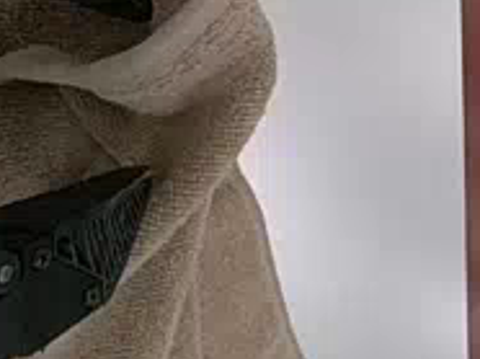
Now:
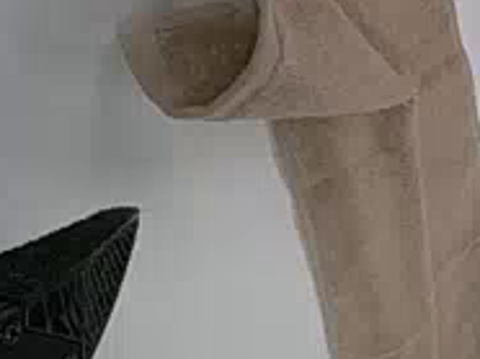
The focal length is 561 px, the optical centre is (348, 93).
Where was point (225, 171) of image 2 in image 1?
out of view
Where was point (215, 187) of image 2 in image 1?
out of view
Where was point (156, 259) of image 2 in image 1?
out of view
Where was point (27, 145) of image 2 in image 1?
out of view
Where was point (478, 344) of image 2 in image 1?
out of view
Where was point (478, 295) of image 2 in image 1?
out of view
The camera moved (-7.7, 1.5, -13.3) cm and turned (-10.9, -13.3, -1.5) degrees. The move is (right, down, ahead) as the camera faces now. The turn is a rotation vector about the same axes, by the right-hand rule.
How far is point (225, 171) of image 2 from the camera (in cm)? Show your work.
Match in image 1: out of view, so can't triangulate
Depth ≈ 32.2 cm
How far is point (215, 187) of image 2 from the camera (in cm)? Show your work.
Match in image 1: out of view, so can't triangulate
Depth ≈ 32.0 cm
